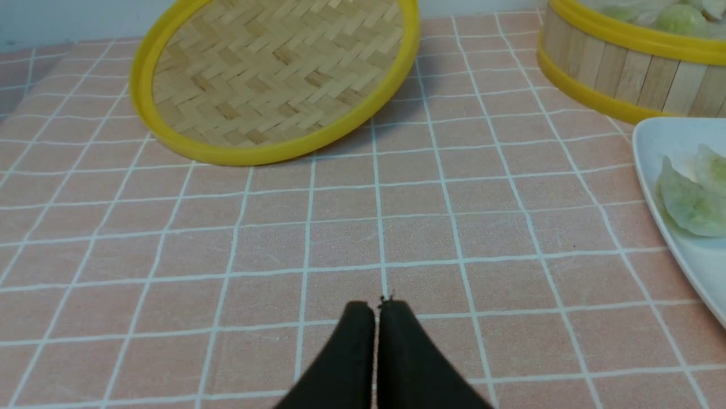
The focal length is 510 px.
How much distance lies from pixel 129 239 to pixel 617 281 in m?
0.306

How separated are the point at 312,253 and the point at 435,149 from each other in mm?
138

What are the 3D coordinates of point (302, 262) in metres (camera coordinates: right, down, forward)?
(-0.039, 0.032, 0.318)

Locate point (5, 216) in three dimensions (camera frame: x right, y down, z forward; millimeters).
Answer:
(-257, 4, 368)

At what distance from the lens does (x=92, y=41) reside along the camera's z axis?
59.5cm

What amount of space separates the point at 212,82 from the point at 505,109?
0.836ft

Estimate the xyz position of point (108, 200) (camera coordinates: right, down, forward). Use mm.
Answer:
(-187, -8, 375)

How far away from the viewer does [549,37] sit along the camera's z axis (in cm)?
45.6

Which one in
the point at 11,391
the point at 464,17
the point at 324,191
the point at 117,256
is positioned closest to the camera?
the point at 11,391

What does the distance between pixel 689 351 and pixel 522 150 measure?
183 millimetres

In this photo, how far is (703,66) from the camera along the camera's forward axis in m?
0.359

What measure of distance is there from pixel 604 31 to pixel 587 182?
123 millimetres

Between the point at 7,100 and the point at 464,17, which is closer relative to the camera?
the point at 7,100

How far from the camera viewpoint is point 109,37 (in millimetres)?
602

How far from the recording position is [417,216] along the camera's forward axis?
343 mm

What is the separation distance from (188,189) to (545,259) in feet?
0.832

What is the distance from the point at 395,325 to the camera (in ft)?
0.329

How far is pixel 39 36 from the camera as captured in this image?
0.594m

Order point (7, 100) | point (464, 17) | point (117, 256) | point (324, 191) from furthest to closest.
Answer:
point (464, 17) → point (7, 100) → point (324, 191) → point (117, 256)

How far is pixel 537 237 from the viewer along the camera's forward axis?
0.323 meters

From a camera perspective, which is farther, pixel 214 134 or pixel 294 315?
pixel 214 134

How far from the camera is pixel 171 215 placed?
358 millimetres

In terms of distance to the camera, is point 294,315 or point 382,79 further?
point 382,79
